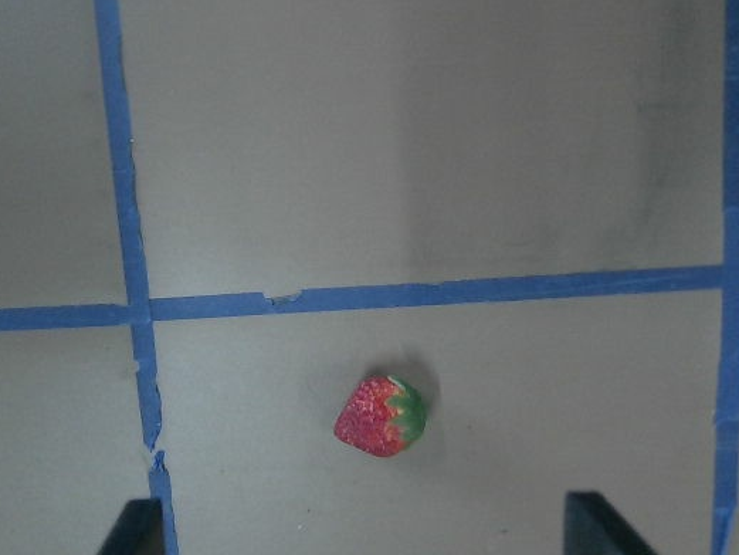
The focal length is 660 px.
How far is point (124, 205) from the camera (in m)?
0.275
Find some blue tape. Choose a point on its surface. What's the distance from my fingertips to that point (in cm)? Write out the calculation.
Where the fingertips would meet: pixel (359, 510), depth ≈ 16.0 cm
Blue tape: pixel (599, 284), depth ≈ 26.5 cm
Forward = object depth - fingertip depth = 26.5 - 16.0 = 10.5 cm
Right of the fingertips ≈ 10.4 cm
Down from the fingertips ≈ -5.3 cm
Total distance = sqrt(forward^2 + right^2 + down^2) = sqrt(10.5^2 + 10.4^2 + (-5.3)^2) = 15.7 cm
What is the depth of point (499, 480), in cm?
28.3
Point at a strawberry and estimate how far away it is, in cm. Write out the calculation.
Position in the image: (382, 419)
Edges: (349, 399), (420, 435)
Size in pixels = sqrt((420 - 349)^2 + (435 - 399)^2) = 80 px
Physical size ≈ 3.1 cm
Distance from the camera = focal length * physical size / size in pixels = 660 * 3.1 / 80 = 25.6 cm
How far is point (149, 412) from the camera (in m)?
0.289
